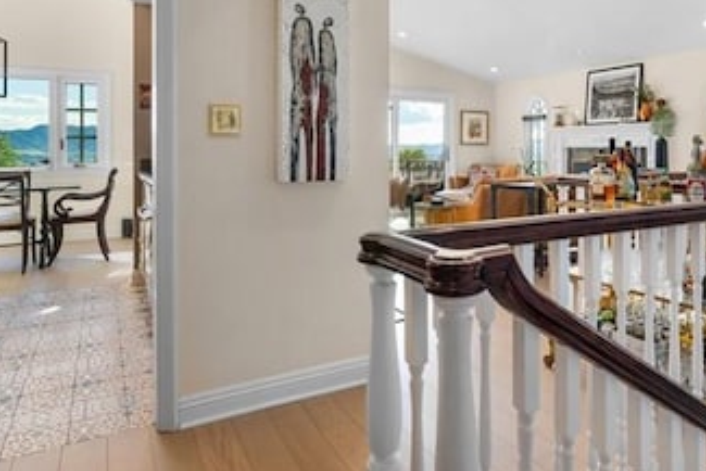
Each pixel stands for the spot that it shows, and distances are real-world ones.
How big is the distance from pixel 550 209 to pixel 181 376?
6.33ft

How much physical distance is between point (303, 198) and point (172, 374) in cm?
80

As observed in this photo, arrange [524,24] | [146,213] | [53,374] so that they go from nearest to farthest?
[53,374] → [146,213] → [524,24]

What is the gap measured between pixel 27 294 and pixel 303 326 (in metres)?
2.84

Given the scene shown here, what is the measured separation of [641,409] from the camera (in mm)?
1112

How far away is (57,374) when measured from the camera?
9.66ft

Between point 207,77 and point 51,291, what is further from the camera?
point 51,291

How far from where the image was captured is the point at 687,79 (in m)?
6.19

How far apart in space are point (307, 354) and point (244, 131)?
0.97m

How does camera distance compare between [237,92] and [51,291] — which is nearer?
[237,92]

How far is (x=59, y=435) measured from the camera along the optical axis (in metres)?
2.38

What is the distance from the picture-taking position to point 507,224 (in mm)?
1285

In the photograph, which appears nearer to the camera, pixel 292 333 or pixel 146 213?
pixel 292 333

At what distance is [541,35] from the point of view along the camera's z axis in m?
6.86

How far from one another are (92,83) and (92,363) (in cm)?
521

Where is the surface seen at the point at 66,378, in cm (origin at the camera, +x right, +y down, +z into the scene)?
(-124, 60, 289)

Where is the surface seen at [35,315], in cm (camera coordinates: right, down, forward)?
(-189, 44, 392)

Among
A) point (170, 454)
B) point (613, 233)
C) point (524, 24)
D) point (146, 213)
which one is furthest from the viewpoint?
point (524, 24)

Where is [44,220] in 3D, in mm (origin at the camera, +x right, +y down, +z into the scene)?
(-2687, -204, 5576)

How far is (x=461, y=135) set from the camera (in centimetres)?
961

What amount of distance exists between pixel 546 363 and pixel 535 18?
4961mm

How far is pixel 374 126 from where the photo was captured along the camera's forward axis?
8.31 ft

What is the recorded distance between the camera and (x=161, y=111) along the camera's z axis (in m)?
2.17
